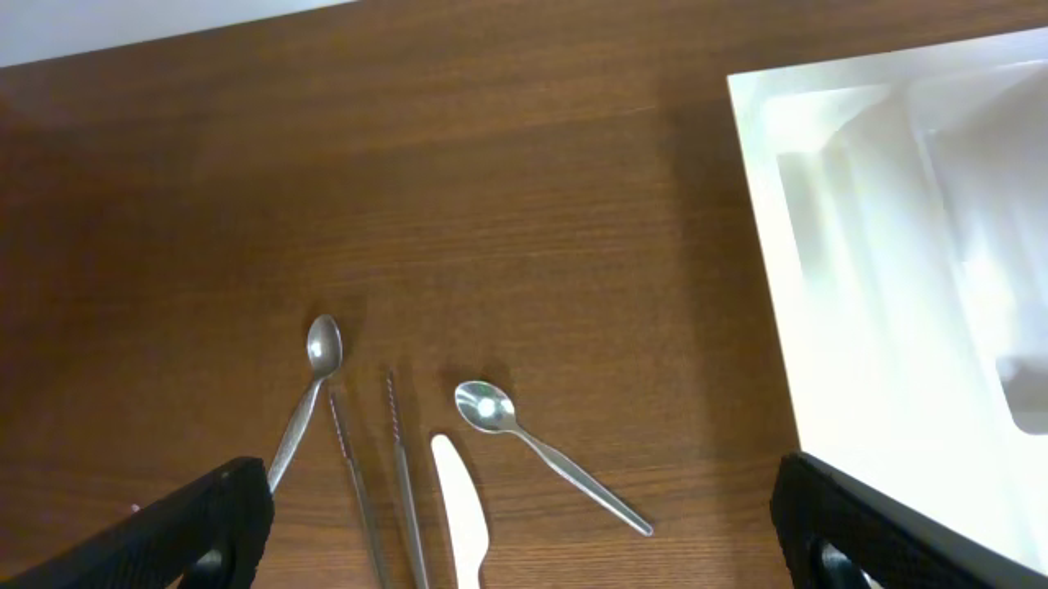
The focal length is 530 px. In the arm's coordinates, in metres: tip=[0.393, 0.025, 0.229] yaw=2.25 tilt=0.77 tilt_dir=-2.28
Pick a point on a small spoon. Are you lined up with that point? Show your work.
Small spoon: at (562, 465)
Spot straight below the gripper: (591, 467)
Error right in the picture ≈ -0.017 m
Error up in the picture ≈ 0.001 m
Picture right, in the arm's axes = (cos(yaw), sin(yaw)) = (cos(2.25), sin(2.25)) = (-0.628, 0.778)
Picture up, in the arm's axes = (-sin(yaw), cos(yaw)) = (-0.778, -0.628)
Move = error right × picture right + error up × picture up = -0.017 × (-0.628, 0.778) + 0.001 × (-0.778, -0.628) = (0.010, -0.014) m
Target = tip + move = (0.393, 0.025) + (0.010, -0.014) = (0.403, 0.011) m
Distance to move = √(0.010² + (-0.014)²) = 0.017 m
Lined up (within 0.02 m)? 0.017 < 0.02, so yes
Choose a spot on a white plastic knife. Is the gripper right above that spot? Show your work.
White plastic knife: at (462, 524)
Spot straight below the gripper: (591, 467)
Error right in the picture ≈ -0.077 m
Error up in the picture ≈ -0.034 m
Picture right, in the arm's axes = (cos(yaw), sin(yaw)) = (cos(2.25), sin(2.25)) = (-0.628, 0.778)
Picture up, in the arm's axes = (-sin(yaw), cos(yaw)) = (-0.778, -0.628)
Move = error right × picture right + error up × picture up = -0.077 × (-0.628, 0.778) + (-0.034) × (-0.778, -0.628) = (0.075, -0.039) m
Target = tip + move = (0.393, 0.025) + (0.075, -0.039) = (0.468, -0.014) m
Distance to move = √(0.075² + (-0.039)²) = 0.085 m
Lined up (within 0.02 m)? 0.085 ≥ 0.02, so no
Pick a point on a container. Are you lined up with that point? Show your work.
Container: at (852, 246)
Spot straight below the gripper: (591, 467)
Error right in the picture ≈ 0.165 m
Error up in the picture ≈ 0.131 m
Picture right, in the arm's axes = (cos(yaw), sin(yaw)) = (cos(2.25), sin(2.25)) = (-0.628, 0.778)
Picture up, in the arm's axes = (-sin(yaw), cos(yaw)) = (-0.778, -0.628)
Move = error right × picture right + error up × picture up = 0.165 × (-0.628, 0.778) + 0.131 × (-0.778, -0.628) = (-0.206, 0.046) m
Target = tip + move = (0.393, 0.025) + (-0.206, 0.046) = (0.187, 0.071) m
Distance to move = √((-0.206)² + 0.046²) = 0.211 m
Lined up (within 0.02 m)? 0.211 ≥ 0.02, so no
